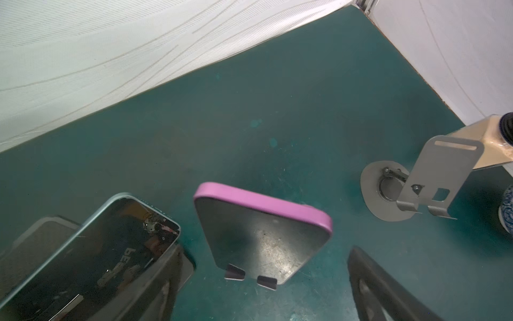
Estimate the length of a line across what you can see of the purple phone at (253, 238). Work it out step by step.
True size ≈ 6.8 cm
Edges: (201, 225), (314, 253)
Size in the image = √((314 − 201)² + (253 − 225)²) = 116 px
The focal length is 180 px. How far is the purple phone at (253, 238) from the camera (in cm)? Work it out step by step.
Distance from the camera = focal length × true size ÷ size in the image = 180 × 6.8 ÷ 116 = 10.6 cm
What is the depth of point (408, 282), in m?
0.230
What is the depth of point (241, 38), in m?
0.334
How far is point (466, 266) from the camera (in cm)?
23.6
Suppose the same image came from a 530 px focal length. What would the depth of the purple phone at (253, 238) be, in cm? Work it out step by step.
Distance from the camera = focal length × true size ÷ size in the image = 530 × 6.8 ÷ 116 = 31.1 cm
